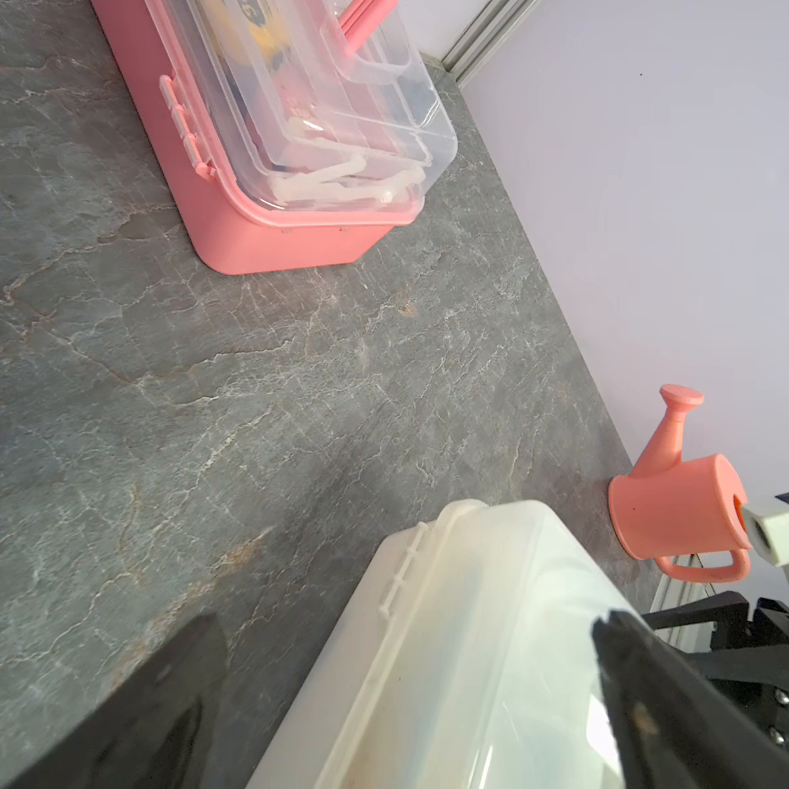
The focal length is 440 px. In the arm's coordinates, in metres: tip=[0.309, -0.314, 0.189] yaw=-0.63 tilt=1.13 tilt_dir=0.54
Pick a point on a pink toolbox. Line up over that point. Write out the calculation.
Pink toolbox: pixel (294, 116)
Where the gripper would land: (171, 648)
Offset right in the image ≈ -0.030 m (measured in the arm's xy plane; from this camera angle, the point appears right of the landing spot)
Offset up in the image ≈ 0.209 m
Image right, in the arm's axes = (cos(yaw), sin(yaw)) = (cos(-0.63), sin(-0.63)) = (0.808, -0.589)
Image up, in the arm's axes = (-sin(yaw), cos(yaw)) = (0.589, 0.808)
Move = offset right × image right + offset up × image up = -0.030 × (0.808, -0.589) + 0.209 × (0.589, 0.808) = (0.099, 0.187) m
New position = tip + move = (0.309, -0.314) + (0.099, 0.187) = (0.408, -0.127) m
Length of the move = √(0.099² + 0.187²) = 0.212 m
Lined up before moving (within 0.02 m)? 0.212 ≥ 0.02, so no
